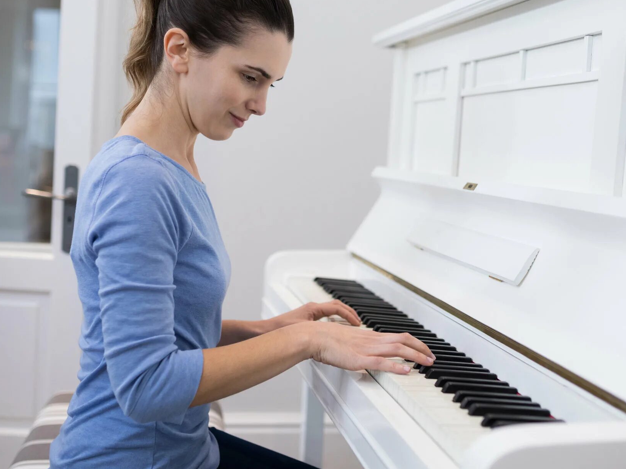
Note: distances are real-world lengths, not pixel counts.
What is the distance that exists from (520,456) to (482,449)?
0.04 m

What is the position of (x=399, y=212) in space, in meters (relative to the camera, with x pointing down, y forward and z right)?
(-0.06, 1.86, 0.22)

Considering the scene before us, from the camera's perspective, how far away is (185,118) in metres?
1.18

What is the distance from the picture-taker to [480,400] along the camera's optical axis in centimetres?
102

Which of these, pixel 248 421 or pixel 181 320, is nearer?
pixel 181 320

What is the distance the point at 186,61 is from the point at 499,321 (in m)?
0.66

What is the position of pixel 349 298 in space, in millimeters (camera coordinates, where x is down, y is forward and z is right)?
(141, 1613, 82)

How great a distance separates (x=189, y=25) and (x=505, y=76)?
668 millimetres

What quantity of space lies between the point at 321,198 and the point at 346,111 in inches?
13.1

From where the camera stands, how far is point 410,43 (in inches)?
75.8

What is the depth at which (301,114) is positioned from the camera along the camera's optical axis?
2.66m

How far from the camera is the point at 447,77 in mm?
1704

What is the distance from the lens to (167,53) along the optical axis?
1.14 metres

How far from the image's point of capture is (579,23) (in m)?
1.21

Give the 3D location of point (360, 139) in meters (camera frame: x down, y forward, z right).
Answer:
(-0.35, 2.70, 0.18)

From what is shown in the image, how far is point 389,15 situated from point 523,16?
53.1 inches

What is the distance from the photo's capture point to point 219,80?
1.13 metres

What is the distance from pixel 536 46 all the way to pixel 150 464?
0.98 metres

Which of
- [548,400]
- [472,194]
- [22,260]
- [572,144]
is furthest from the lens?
[22,260]

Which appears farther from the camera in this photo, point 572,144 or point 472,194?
point 472,194

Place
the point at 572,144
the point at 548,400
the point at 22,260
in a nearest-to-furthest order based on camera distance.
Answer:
the point at 548,400 → the point at 572,144 → the point at 22,260

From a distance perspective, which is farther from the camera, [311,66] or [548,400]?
[311,66]

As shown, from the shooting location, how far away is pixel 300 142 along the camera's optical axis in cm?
267
